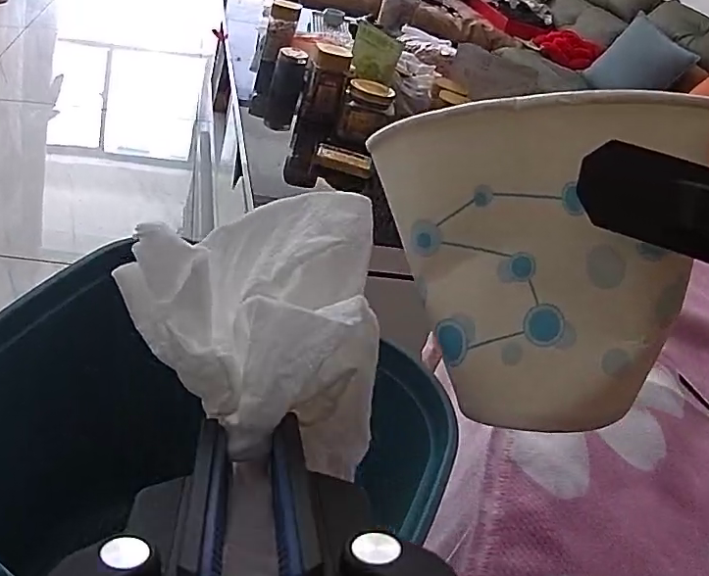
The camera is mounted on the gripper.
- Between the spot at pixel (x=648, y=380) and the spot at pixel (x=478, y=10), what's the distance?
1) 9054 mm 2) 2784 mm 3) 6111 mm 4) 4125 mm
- 2
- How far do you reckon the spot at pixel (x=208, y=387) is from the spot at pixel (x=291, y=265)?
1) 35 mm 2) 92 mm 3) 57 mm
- 1
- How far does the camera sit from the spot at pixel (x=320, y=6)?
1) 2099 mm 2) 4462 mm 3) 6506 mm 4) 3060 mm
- 1
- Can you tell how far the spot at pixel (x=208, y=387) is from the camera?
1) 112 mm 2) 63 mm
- 1
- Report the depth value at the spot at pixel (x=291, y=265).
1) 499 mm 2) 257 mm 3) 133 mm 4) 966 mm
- 3
